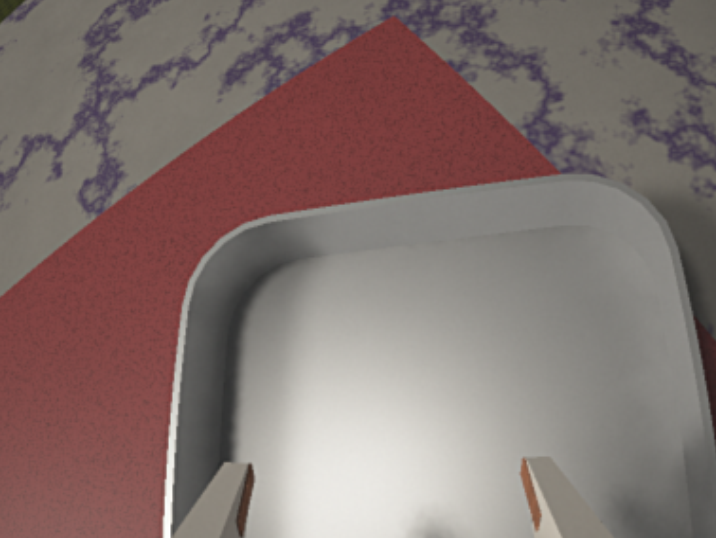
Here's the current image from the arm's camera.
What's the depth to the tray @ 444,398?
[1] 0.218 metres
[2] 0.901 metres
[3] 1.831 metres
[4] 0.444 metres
1

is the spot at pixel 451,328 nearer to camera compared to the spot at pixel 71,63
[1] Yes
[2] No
1

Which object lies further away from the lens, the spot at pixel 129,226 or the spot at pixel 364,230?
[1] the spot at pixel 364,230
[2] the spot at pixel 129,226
2

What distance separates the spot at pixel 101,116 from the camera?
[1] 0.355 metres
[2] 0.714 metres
1

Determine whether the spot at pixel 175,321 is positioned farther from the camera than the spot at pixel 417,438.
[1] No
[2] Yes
2

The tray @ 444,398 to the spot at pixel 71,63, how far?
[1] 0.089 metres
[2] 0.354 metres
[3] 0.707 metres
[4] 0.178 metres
2

